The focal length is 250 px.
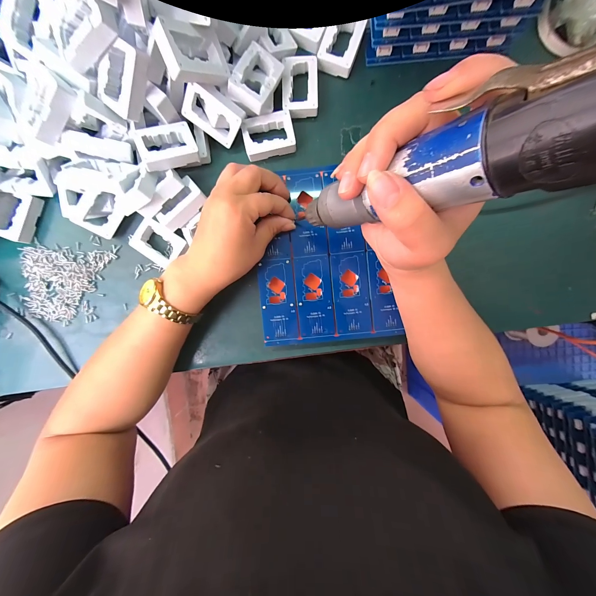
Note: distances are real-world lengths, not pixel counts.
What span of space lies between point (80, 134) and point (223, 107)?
0.466 ft

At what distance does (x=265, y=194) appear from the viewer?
233 millimetres

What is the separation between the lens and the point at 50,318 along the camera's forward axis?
30.7 centimetres

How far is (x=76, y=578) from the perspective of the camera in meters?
0.142

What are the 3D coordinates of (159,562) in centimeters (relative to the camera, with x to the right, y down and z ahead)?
(-7.4, 14.1, 13.5)

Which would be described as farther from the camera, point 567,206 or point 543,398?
point 543,398

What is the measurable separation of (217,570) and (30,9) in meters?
0.458

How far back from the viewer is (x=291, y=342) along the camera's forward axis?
0.931 feet

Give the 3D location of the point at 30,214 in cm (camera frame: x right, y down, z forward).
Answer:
(-30.9, -9.7, 29.3)

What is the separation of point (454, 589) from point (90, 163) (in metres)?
0.426

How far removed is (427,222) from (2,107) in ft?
1.321

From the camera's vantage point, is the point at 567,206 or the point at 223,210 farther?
the point at 567,206

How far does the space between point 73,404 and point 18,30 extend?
35.3 cm

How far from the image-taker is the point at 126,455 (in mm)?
265

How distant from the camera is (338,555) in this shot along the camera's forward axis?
0.134m

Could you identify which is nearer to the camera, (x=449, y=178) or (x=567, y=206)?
(x=449, y=178)

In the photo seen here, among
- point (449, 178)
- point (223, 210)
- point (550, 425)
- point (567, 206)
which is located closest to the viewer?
point (449, 178)

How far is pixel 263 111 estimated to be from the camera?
27.4cm

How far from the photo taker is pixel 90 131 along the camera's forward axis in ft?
0.863

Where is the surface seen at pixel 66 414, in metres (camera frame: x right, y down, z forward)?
(-0.229, 0.115, 0.251)

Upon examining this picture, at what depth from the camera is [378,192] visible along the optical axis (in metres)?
0.129

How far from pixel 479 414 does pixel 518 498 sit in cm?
6.8

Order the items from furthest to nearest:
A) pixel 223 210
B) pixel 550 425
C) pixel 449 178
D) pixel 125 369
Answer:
pixel 550 425
pixel 125 369
pixel 223 210
pixel 449 178
